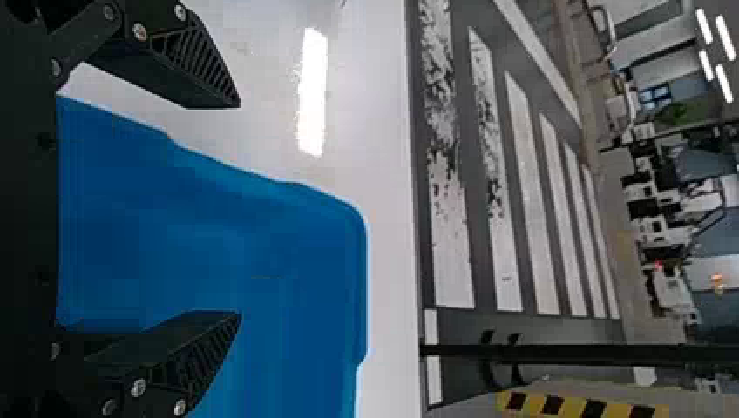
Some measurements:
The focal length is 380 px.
**Question:** Estimate how far from the lens pixel 218,211 is. Report lengths in metres.
**Answer:** 0.27 m.

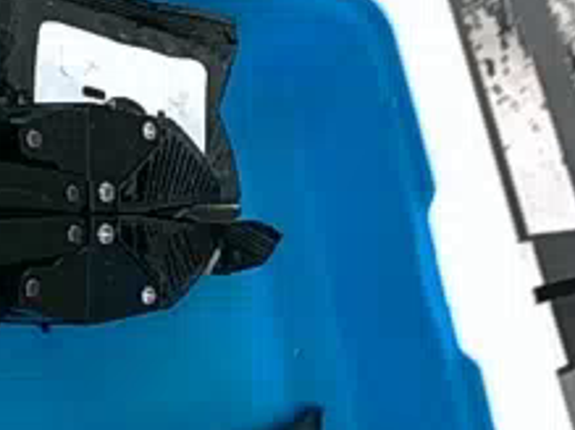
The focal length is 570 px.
**Question:** Estimate how far from the lens pixel 287,302 is. Report lengths in metres.
**Answer:** 0.30 m.

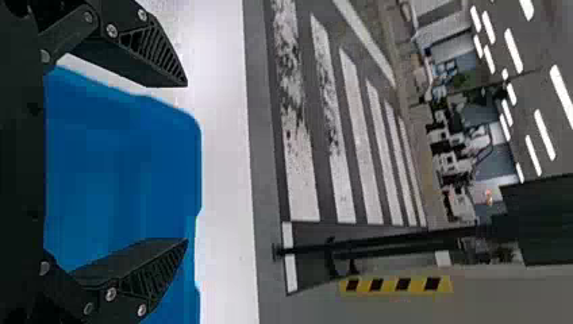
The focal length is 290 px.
**Question:** Estimate how far from the lens pixel 142,181 is. Report lengths in metres.
**Answer:** 0.36 m.

